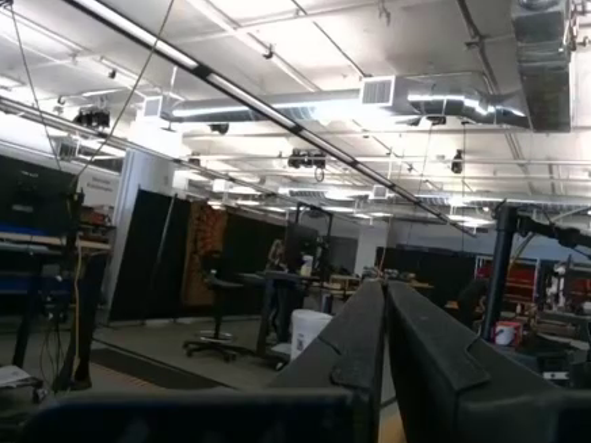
Please report the distance between the lens and pixel 0,286.
Answer:
About 4.03 meters from the camera.
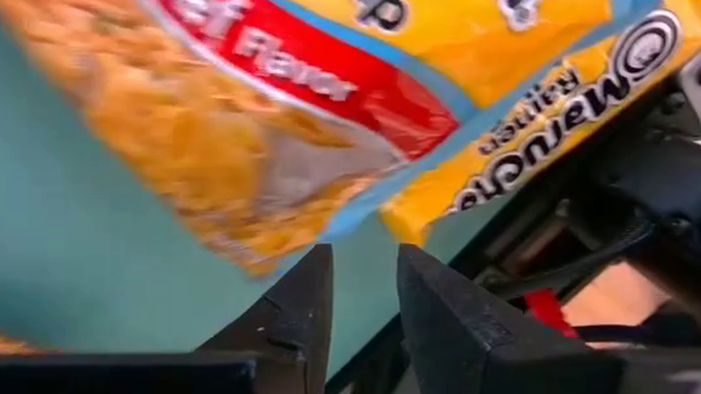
Please report the distance between the lens and pixel 514,269.
Answer:
About 0.20 meters from the camera.
